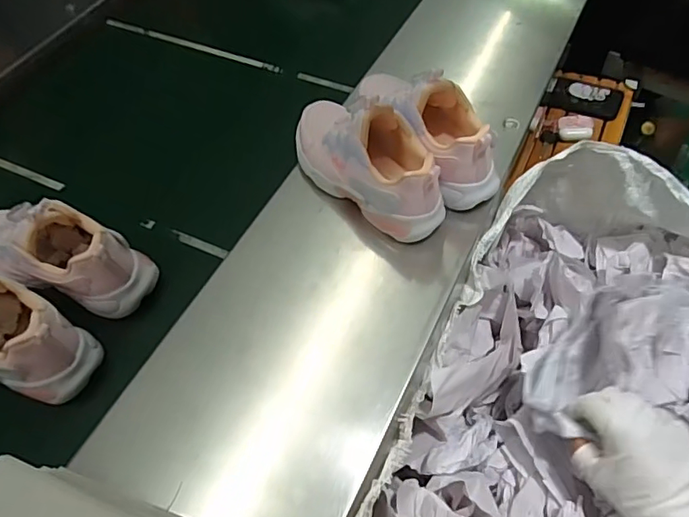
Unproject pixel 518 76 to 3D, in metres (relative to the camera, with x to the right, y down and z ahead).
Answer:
(0.236, -0.246, 0.682)

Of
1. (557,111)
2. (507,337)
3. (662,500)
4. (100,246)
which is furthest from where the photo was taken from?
(557,111)

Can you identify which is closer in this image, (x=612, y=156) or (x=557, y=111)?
(x=612, y=156)

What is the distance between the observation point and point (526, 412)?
0.50m

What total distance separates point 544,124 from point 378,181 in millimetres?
553

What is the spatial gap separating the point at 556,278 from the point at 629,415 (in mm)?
223

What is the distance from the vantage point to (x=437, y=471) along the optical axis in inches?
18.72

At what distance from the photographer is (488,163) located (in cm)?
52.7

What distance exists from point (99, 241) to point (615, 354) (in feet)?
1.62

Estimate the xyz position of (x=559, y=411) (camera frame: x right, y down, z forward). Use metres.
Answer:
(0.196, 0.139, 0.453)

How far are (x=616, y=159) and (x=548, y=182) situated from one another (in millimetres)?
99

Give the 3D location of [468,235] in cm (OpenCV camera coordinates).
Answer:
(14.1, -2.6, 57.3)

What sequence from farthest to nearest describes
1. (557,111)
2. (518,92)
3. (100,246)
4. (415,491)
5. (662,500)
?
(557,111), (518,92), (100,246), (415,491), (662,500)

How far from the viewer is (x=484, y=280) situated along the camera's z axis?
21.38 inches

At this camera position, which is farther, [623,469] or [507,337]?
[507,337]

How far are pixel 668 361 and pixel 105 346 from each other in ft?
1.85

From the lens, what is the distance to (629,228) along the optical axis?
0.65 metres

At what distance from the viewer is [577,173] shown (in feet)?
1.97

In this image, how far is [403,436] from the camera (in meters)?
0.45

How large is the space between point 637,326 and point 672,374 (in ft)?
0.25

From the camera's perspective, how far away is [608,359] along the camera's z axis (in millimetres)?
461

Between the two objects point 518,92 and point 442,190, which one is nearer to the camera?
point 442,190

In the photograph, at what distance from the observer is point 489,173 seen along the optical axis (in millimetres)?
538
